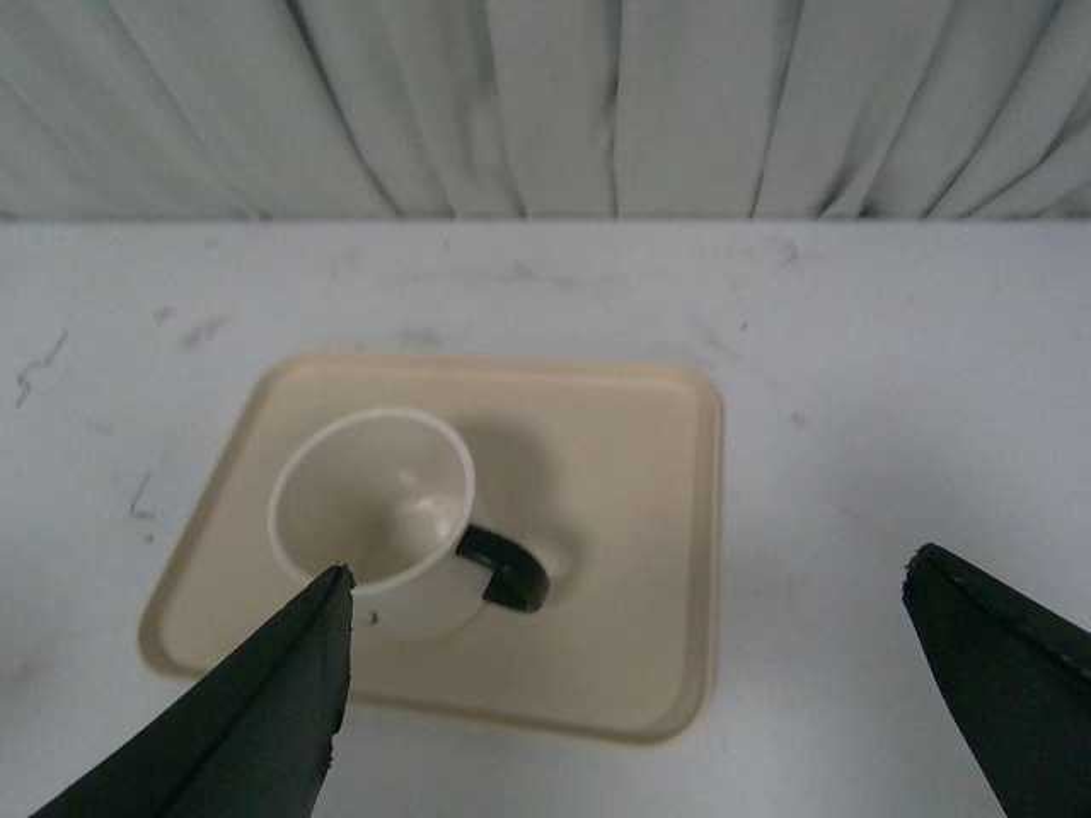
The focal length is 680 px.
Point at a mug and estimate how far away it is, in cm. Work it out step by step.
Pixel: (372, 498)
Edges: (326, 428), (451, 629)
Size in pixels = √((451 - 326)² + (629 - 428)²) = 237 px
Actual size ≈ 11.7 cm
Distance = focal length · actual size / size in pixels = 680 · 11.7 / 237 = 33.6 cm
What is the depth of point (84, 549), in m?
0.411
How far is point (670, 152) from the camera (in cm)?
45.6
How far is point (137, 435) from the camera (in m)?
0.463
